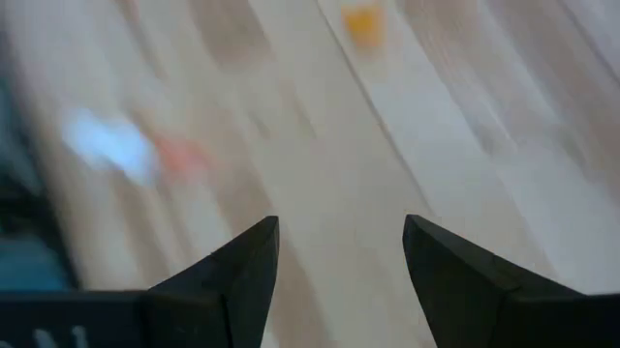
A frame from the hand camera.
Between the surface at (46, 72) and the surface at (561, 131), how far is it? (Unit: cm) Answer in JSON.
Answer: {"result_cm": 40.3}
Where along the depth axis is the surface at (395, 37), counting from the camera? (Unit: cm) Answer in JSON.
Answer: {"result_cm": 20.4}
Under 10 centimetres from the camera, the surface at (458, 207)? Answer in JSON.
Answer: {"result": false}
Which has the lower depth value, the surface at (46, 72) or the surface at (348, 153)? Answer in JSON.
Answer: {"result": "surface at (348, 153)"}
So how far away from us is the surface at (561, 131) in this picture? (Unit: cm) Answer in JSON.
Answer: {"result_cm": 17.8}
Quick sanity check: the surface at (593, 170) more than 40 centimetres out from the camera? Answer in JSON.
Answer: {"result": false}
